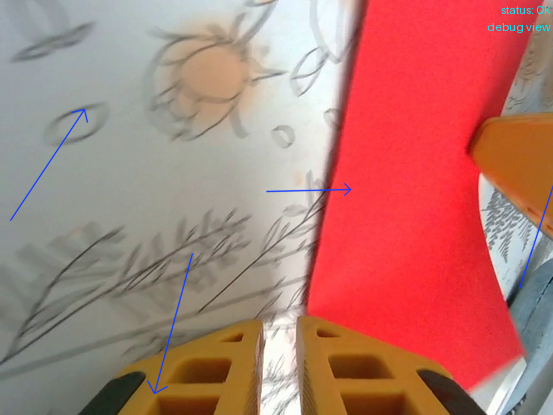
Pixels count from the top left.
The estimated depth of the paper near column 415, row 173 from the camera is four inches.
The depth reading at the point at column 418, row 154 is four inches.
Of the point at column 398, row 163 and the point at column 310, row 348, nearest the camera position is the point at column 310, row 348.
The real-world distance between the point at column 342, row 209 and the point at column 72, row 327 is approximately three inches.
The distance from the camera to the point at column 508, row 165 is five inches.
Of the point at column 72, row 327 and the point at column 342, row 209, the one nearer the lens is the point at column 72, row 327.
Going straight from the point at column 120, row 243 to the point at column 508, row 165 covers five inches.
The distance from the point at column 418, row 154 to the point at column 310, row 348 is three inches.
